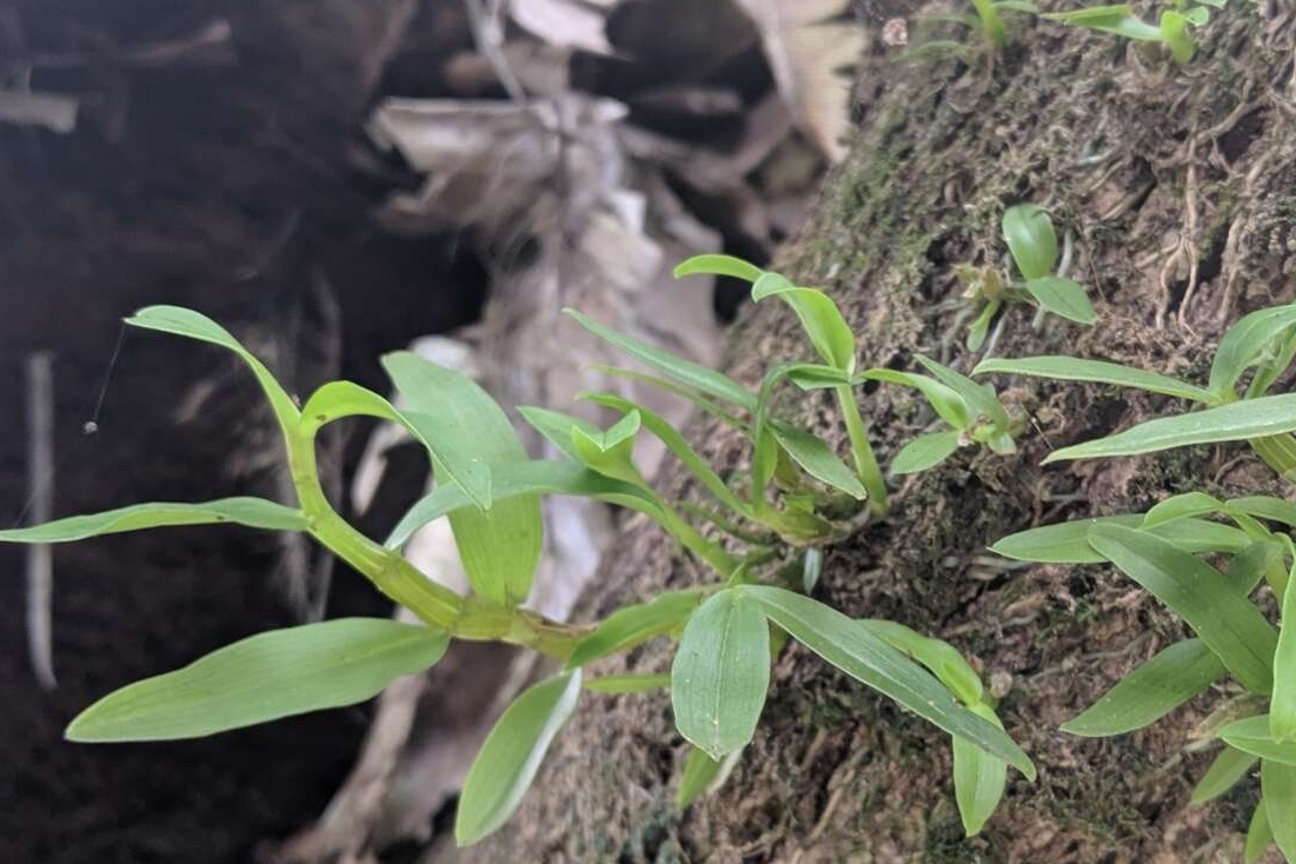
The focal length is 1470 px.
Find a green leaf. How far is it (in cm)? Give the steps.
Position in the image: (261, 682)
Endpoints: (68, 730), (450, 638)
Apparent size = sqrt((450 - 68)**2 + (730 - 638)**2) = 393 px
True size ~ 5.1 cm
Distance from the camera = focal length * true size / apparent size = 1470 * 5.1 / 393 = 19.1 cm
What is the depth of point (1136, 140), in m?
0.237
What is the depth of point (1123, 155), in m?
0.238
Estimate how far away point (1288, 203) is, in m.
0.215
